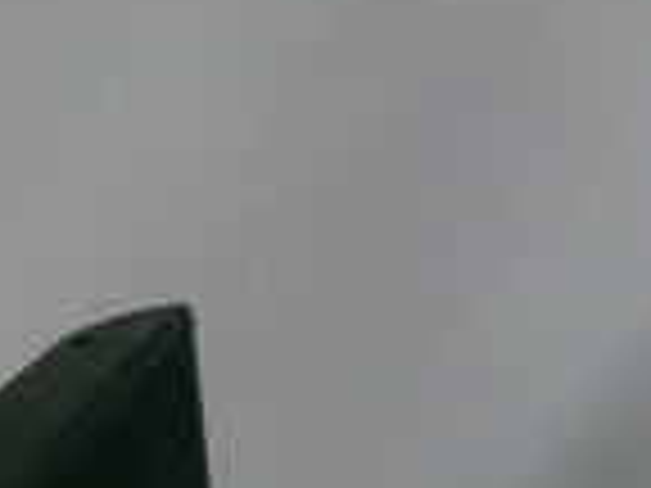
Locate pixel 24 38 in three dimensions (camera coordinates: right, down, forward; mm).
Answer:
(-66, -46, 240)

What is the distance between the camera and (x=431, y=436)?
0.163 m

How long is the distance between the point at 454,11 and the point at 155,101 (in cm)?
6.6

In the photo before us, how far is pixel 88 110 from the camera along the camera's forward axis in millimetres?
223

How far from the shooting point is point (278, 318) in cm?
18.4

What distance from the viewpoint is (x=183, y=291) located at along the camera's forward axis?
0.195 metres

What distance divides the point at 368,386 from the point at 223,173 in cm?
5.6

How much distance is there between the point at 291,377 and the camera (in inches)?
7.02

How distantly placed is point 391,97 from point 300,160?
21mm

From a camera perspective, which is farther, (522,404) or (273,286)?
(273,286)

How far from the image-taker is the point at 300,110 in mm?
202

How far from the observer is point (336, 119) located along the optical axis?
19.7 centimetres

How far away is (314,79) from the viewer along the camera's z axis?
20.3cm

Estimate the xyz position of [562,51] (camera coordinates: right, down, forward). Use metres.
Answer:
(0.045, -0.036, 0.183)

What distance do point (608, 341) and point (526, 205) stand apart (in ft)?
0.098

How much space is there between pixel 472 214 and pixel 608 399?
0.141 ft

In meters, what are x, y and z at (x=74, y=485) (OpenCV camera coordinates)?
(-0.018, 0.018, 0.076)

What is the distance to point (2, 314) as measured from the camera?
0.210m

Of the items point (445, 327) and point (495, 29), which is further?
point (495, 29)
